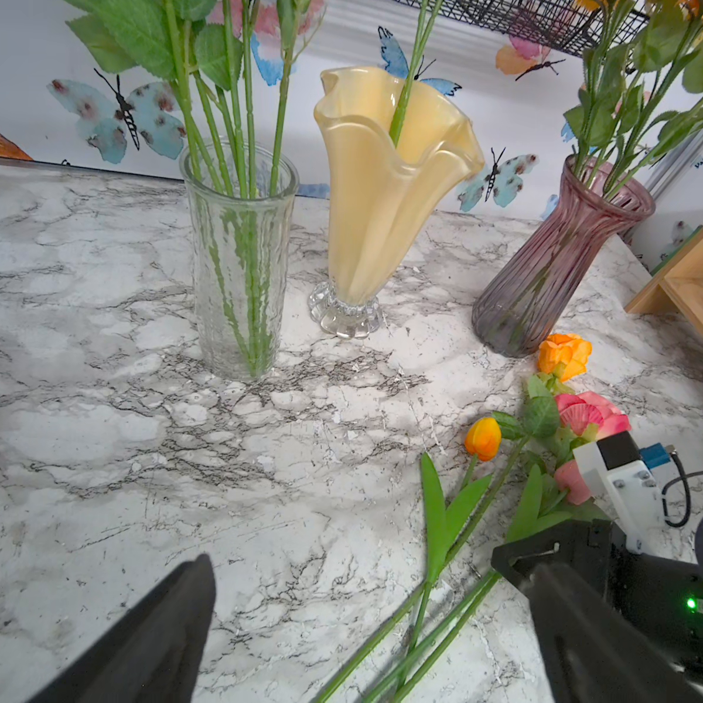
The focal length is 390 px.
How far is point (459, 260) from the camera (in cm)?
61.8
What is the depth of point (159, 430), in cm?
35.1
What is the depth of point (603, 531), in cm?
25.8
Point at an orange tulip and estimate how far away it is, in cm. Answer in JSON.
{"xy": [567, 350], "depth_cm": 47.9}
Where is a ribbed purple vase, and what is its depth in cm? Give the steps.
Position in the image: (520, 306)
Endpoints: (503, 354), (602, 198)
Span in the image = √((602 - 503)² + (354 - 198)²) = 185 px
True span ≈ 20.4 cm
Distance = focal length × true span / span in the image = 390 × 20.4 / 185 = 43.0 cm
